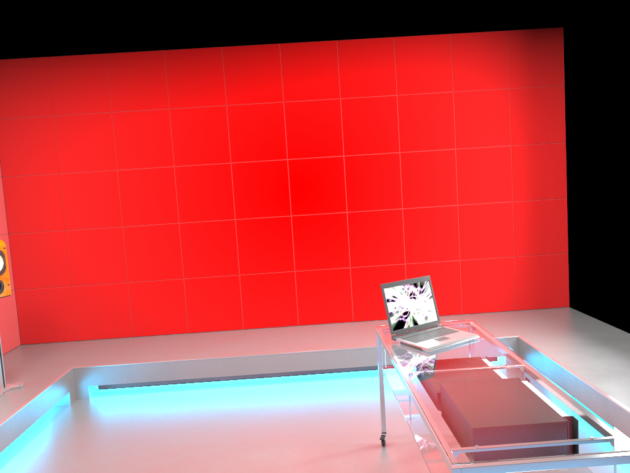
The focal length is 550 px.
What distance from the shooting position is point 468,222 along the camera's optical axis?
16.1 ft

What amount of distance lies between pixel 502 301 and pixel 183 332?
292 centimetres

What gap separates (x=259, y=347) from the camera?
14.3 ft

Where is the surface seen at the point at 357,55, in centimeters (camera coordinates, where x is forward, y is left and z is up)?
(476, -37, 158)

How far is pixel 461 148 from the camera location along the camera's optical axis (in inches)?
191

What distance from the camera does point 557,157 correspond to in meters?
4.89

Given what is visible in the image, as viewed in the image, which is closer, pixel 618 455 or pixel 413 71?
pixel 618 455

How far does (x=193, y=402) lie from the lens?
3.94m

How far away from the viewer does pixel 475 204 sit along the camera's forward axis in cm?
491

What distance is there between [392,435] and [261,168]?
2562 mm

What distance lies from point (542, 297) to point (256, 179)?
2.81 metres

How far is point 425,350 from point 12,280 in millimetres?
3914

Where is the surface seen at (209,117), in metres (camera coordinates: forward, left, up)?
(4.77, 0.92, 1.04)

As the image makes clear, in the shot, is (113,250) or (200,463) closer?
(200,463)

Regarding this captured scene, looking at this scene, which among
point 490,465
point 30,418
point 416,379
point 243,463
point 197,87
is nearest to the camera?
point 490,465

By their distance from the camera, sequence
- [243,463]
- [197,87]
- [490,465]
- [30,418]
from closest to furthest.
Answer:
[490,465] < [243,463] < [30,418] < [197,87]

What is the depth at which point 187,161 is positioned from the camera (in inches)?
189

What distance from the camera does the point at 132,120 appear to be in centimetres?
475

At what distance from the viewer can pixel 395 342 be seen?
2.74 metres

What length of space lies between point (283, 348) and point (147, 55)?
276cm

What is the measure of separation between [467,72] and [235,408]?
3398mm

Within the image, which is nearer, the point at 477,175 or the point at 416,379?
the point at 416,379

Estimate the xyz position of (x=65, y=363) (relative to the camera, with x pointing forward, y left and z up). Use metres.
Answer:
(4.26, 1.95, -0.99)
